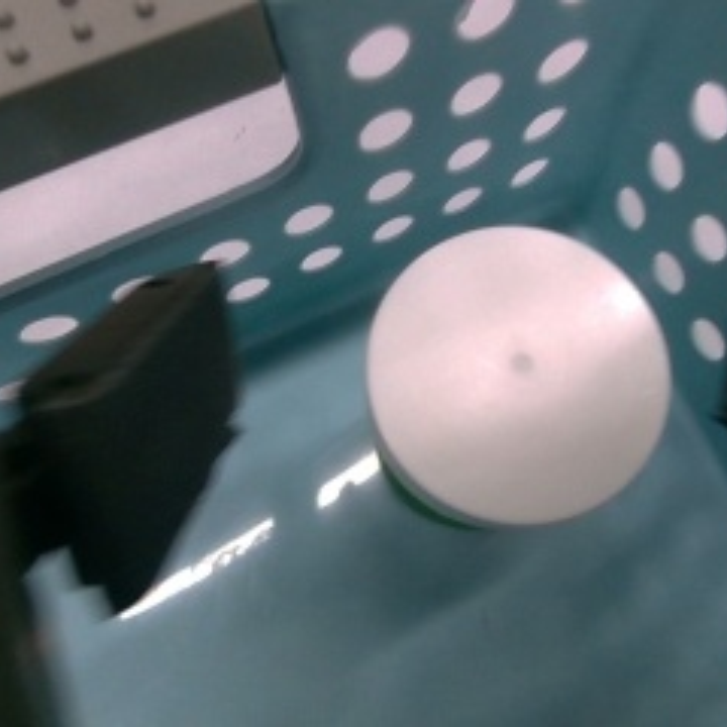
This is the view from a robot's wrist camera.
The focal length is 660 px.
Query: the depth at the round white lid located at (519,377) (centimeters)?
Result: 8.7cm
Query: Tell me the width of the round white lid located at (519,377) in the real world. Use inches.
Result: 1.6in
